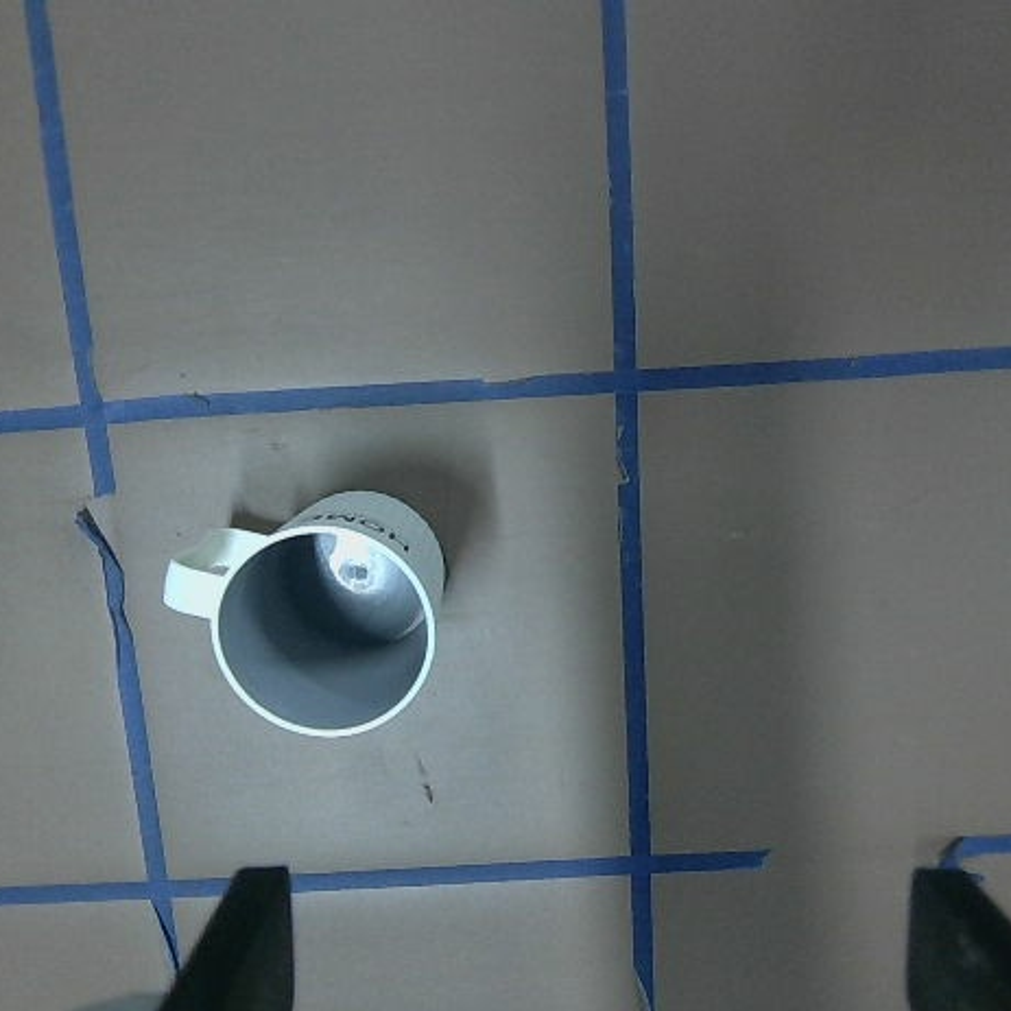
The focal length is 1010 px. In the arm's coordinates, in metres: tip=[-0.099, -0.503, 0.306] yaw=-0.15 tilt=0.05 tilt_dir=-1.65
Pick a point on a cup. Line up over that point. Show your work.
Cup: pixel (330, 634)
Where the gripper would land: (543, 544)
Offset right in the image ~ -0.100 m
Offset up in the image ~ -0.038 m
Image right, in the arm's axes = (cos(yaw), sin(yaw)) = (cos(-0.15), sin(-0.15)) = (0.989, -0.149)
Image up, in the arm's axes = (-sin(yaw), cos(yaw)) = (0.149, 0.989)
Move = offset right * image right + offset up * image up = -0.100 * (0.989, -0.149) + (-0.038) * (0.149, 0.989) = (-0.105, -0.023) m
Target = tip + move = (-0.099, -0.503) + (-0.105, -0.023) = (-0.204, -0.526) m
Length of the move = sqrt((-0.105)**2 + (-0.023)**2) = 0.107 m
Lined up to begin with (within 0.02 m)? 0.107 >= 0.02, so no
